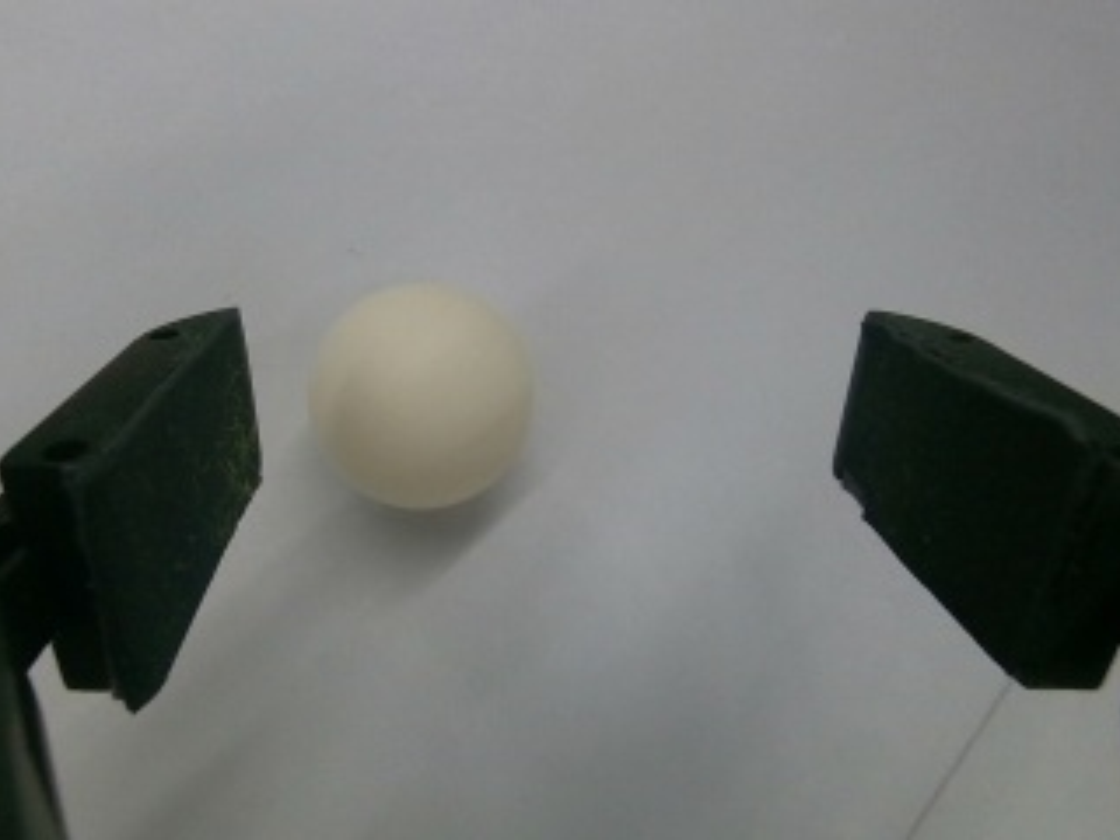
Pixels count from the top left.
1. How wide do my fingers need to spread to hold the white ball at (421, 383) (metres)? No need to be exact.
Approx. 0.04 m.
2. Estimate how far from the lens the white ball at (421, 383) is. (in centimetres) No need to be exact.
Approx. 12 cm.
